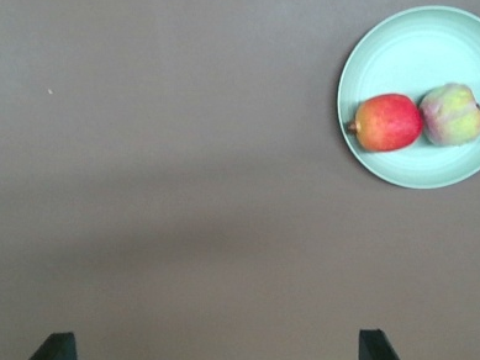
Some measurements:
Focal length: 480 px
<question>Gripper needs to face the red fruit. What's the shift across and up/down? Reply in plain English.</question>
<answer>174 mm to the right and 66 mm up in the gripper frame.</answer>
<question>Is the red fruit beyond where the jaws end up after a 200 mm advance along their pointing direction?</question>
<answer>yes</answer>
